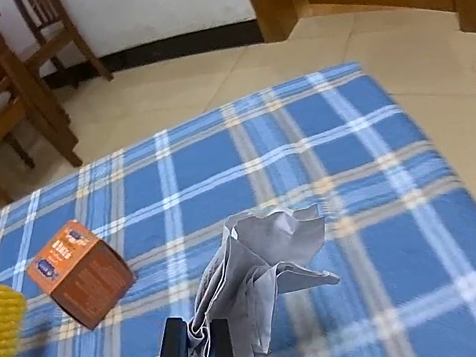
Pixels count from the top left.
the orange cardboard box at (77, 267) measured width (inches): 2
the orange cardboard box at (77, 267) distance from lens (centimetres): 23
